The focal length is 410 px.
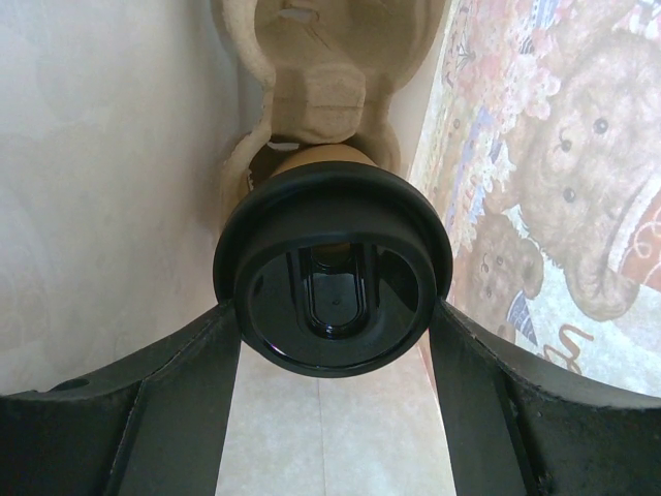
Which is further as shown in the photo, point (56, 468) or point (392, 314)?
point (392, 314)

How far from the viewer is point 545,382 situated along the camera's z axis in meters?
0.074

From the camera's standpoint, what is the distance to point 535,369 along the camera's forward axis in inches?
3.29

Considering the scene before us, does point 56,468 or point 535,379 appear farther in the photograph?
point 535,379

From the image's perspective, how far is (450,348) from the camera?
115mm

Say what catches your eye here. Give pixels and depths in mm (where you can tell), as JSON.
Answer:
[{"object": "cardboard cup carrier", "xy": [320, 88]}, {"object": "round black disc", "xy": [331, 197], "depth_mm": 131}]

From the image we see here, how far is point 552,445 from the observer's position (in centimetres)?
6.1

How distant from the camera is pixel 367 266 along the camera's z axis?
0.447 ft

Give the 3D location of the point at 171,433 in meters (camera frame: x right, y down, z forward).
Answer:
(-0.034, 0.036, 0.082)

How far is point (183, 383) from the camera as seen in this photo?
0.288ft

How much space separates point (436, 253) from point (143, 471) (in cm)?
11.2

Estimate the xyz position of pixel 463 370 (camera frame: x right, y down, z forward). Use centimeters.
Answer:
(3.2, 3.0, 10.4)

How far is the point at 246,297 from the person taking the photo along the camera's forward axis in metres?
0.130

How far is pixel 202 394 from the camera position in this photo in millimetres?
100

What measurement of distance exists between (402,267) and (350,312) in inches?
0.98

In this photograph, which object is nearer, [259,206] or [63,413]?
[63,413]

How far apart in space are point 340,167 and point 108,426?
99 millimetres

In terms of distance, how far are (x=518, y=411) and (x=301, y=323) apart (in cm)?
8.5
